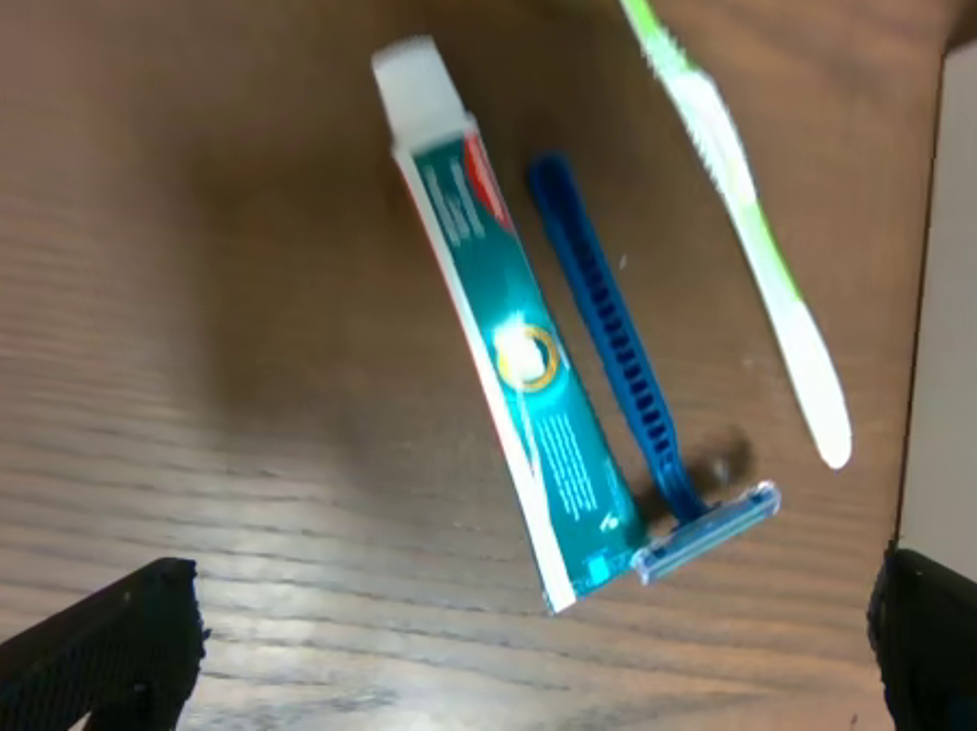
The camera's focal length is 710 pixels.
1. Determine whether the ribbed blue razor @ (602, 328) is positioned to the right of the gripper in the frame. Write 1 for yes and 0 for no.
1
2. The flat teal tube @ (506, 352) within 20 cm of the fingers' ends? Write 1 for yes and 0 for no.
1
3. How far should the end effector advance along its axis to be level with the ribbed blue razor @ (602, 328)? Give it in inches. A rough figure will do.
4 in
